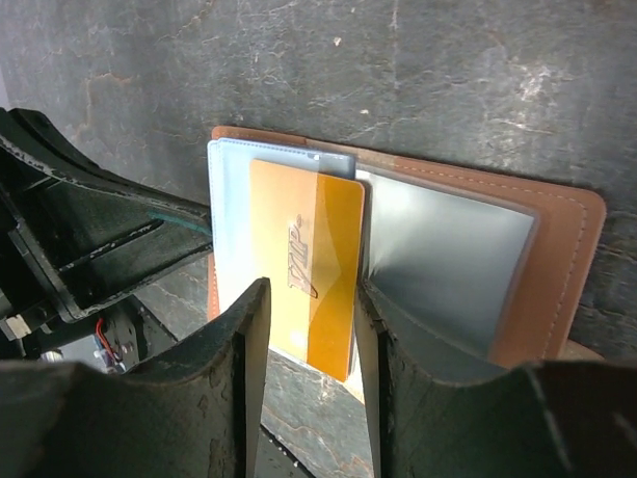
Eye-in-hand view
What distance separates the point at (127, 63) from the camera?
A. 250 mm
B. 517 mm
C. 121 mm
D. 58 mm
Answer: A. 250 mm
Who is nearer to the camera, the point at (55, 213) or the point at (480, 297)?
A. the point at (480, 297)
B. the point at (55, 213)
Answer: A. the point at (480, 297)
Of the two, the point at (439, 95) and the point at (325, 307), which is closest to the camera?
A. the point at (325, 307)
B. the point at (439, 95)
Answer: B. the point at (439, 95)
